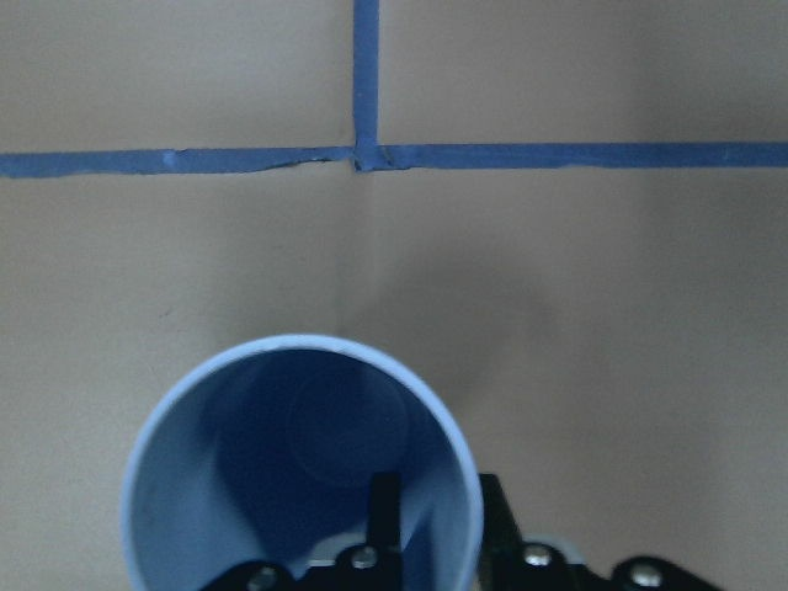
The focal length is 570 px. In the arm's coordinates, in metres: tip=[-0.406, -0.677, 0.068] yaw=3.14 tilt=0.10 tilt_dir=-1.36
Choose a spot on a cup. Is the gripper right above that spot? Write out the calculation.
Cup: pixel (246, 480)
Where the gripper would land: (441, 501)
Error right in the image ≈ -0.060 m
Error up in the image ≈ 0.002 m
Image right, in the arm's axes = (cos(yaw), sin(yaw)) = (cos(3.14), sin(3.14)) = (-1.000, 0.002)
Image up, in the arm's axes = (-sin(yaw), cos(yaw)) = (-0.002, -1.000)
Move = error right × image right + error up × image up = -0.060 × (-1.000, 0.002) + 0.002 × (-0.002, -1.000) = (0.060, -0.002) m
Target = tip + move = (-0.406, -0.677) + (0.060, -0.002) = (-0.346, -0.679) m
Distance to move = √(0.060² + (-0.002)²) = 0.060 m
Lined up (within 0.02 m)? 0.060 ≥ 0.02, so no
